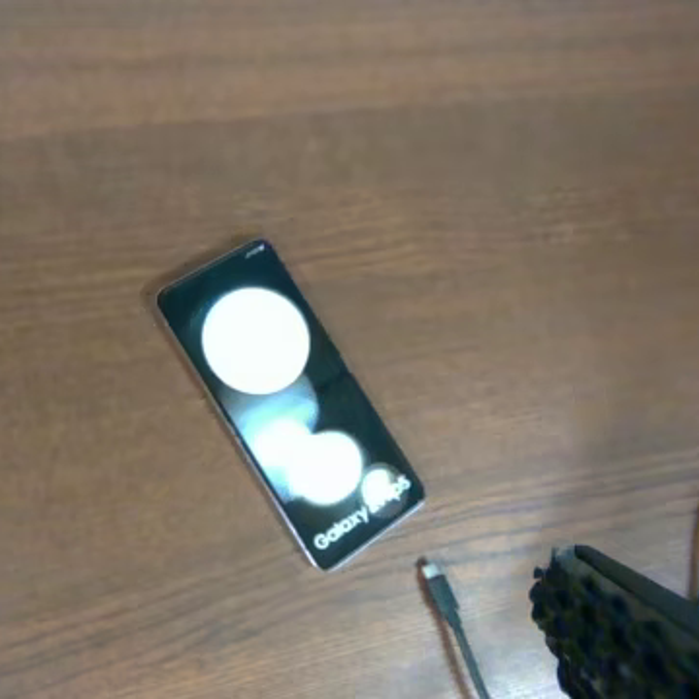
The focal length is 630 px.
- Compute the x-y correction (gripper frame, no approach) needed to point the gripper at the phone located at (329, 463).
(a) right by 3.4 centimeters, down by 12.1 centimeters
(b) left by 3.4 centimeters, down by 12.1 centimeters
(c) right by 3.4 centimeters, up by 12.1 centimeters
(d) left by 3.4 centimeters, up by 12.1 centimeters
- (a)
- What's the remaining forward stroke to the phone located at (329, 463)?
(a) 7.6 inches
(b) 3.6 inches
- (a)
